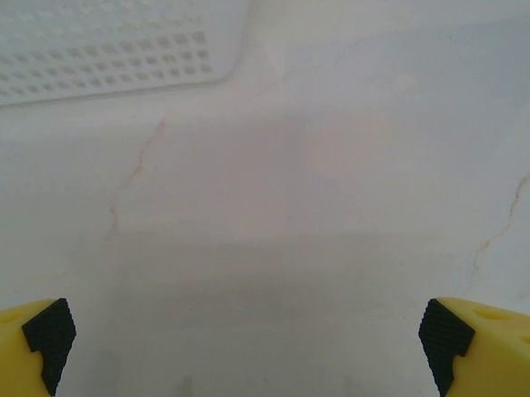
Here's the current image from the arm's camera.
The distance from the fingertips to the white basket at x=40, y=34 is 18 centimeters.
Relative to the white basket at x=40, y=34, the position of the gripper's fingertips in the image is lower.
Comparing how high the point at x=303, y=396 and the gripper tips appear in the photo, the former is lower.
